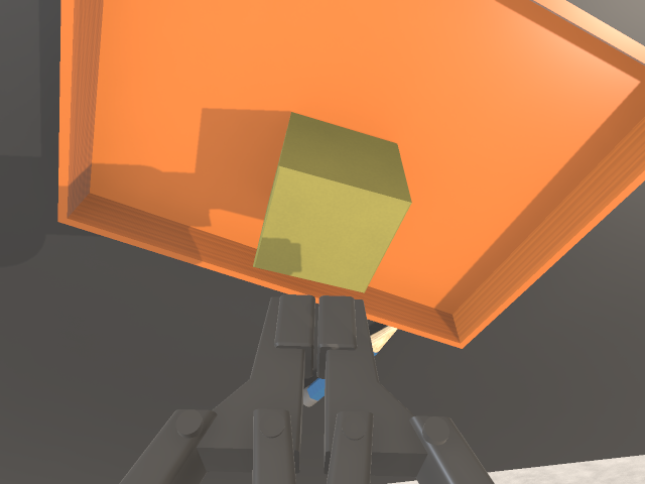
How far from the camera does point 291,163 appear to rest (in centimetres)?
10.6

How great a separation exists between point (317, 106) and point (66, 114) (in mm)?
73

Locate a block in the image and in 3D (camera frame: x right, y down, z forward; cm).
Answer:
[333, 205], at (0.3, -1.0, 10.9)

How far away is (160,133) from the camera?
137 millimetres

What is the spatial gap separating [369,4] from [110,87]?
0.083 m

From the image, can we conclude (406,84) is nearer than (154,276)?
Yes

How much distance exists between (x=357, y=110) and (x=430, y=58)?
0.085ft

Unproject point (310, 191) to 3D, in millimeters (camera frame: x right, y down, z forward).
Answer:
(-3, -13, 107)

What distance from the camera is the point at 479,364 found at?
0.219m

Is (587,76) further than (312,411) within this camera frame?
No

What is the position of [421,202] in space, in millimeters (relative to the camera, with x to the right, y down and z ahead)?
(37, -15, 151)

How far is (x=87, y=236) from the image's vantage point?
0.560 ft

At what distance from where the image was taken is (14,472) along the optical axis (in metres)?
0.332

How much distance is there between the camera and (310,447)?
287 millimetres

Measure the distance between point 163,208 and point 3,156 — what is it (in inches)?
2.30

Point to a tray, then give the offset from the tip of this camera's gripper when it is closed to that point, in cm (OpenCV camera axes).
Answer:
(411, 75), offset (2.8, -6.8, 1.8)

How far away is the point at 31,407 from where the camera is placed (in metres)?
0.264

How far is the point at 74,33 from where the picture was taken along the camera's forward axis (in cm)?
10.4

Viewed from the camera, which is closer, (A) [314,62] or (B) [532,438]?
(A) [314,62]
